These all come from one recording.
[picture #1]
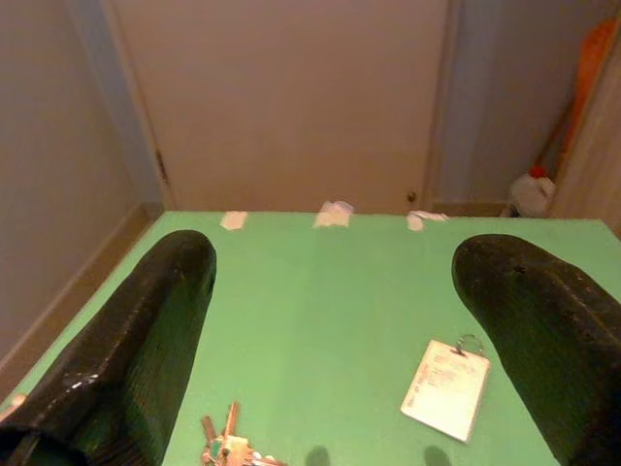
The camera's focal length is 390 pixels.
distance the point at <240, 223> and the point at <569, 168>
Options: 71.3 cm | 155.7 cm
71.3 cm
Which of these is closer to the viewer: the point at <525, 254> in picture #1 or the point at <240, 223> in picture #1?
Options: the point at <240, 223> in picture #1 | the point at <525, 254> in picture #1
the point at <525, 254> in picture #1
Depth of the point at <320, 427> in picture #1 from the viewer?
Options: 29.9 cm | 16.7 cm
29.9 cm
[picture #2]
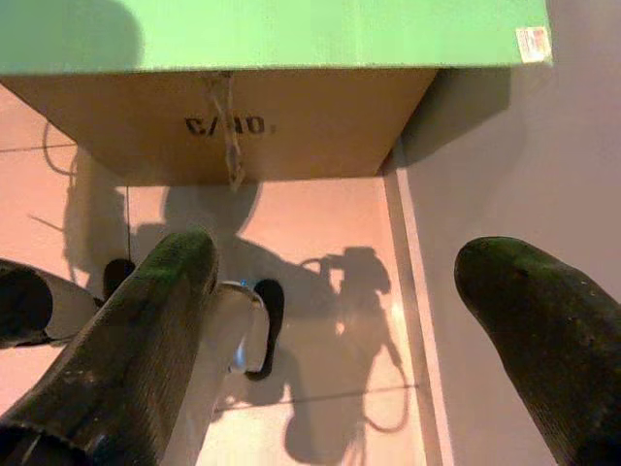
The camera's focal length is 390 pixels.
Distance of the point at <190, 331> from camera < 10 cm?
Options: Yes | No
Yes
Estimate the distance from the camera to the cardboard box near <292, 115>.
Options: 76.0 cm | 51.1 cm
51.1 cm
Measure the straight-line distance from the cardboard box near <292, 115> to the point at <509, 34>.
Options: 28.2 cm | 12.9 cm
28.2 cm
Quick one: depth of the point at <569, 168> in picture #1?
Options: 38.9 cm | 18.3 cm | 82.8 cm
82.8 cm
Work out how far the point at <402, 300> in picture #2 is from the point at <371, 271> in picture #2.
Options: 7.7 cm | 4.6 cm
7.7 cm
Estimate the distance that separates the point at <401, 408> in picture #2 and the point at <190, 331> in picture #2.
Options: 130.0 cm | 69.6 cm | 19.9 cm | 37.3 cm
69.6 cm
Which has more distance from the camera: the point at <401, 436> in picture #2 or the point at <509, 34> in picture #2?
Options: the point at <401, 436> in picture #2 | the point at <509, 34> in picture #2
the point at <401, 436> in picture #2
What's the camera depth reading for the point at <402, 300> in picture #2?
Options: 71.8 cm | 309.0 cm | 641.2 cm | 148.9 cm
71.8 cm
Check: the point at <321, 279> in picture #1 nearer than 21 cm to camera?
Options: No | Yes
No
